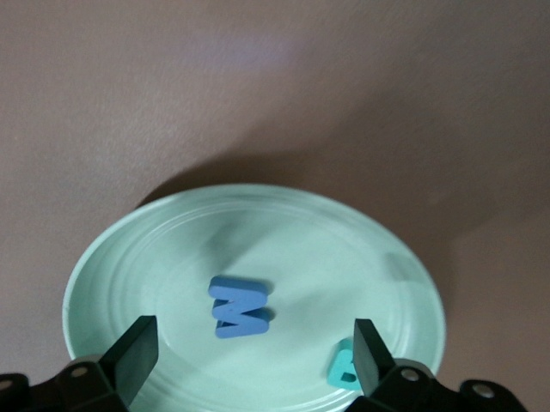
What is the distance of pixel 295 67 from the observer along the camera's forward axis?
14.0 centimetres

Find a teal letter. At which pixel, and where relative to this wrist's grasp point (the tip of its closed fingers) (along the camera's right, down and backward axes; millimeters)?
(344, 366), offset (51, 33, -37)

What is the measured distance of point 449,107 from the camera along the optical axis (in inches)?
5.71

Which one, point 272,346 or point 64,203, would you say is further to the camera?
point 272,346

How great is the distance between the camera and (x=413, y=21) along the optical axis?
0.131 metres

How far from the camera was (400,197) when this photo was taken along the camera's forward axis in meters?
0.164

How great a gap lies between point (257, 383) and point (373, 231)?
14.3 centimetres

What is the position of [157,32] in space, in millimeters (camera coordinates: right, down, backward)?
(-49, -73, -135)

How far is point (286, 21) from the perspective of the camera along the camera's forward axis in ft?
0.434

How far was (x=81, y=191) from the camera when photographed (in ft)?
0.550

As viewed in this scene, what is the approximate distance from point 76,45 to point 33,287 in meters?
0.143

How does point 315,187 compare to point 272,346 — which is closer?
point 315,187

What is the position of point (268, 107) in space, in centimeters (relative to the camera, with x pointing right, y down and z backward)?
(-0.4, -4.5, -14.7)

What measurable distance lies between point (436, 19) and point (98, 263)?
18.5cm

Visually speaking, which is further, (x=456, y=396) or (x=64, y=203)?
(x=64, y=203)

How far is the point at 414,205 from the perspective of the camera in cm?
16.6

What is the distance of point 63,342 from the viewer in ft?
0.708

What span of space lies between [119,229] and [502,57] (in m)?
0.178

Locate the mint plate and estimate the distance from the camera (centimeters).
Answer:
[164,249], 17.5 centimeters
